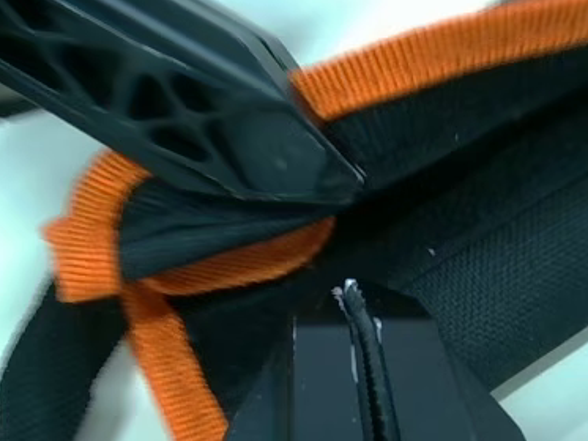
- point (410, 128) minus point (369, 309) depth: 1.4 inches
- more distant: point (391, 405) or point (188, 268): Point (188, 268)
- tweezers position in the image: Not in this picture
